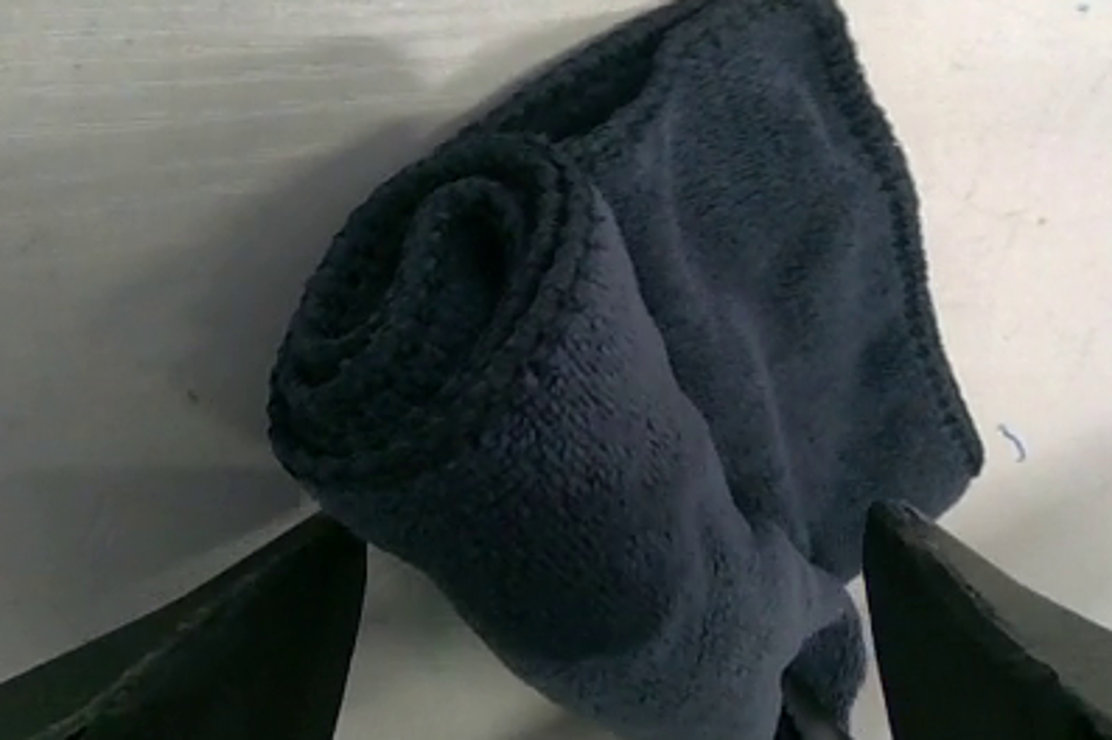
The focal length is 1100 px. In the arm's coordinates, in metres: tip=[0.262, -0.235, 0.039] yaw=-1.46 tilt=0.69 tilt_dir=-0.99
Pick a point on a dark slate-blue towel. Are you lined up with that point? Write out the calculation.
Dark slate-blue towel: at (612, 362)
Spot straight below the gripper: (616, 517)
Gap right in the picture ≈ -0.005 m
Gap up in the picture ≈ 0.030 m
Picture right, in the arm's axes = (cos(yaw), sin(yaw)) = (cos(-1.46), sin(-1.46)) = (0.111, -0.994)
Picture up, in the arm's axes = (-sin(yaw), cos(yaw)) = (0.994, 0.111)
Move = gap right × picture right + gap up × picture up = -0.005 × (0.111, -0.994) + 0.030 × (0.994, 0.111) = (0.029, 0.008) m
Target = tip + move = (0.262, -0.235) + (0.029, 0.008) = (0.291, -0.227) m
Distance to move = √(0.029² + 0.008²) = 0.030 m
Lined up (within 0.02 m)? 0.030 ≥ 0.02, so no
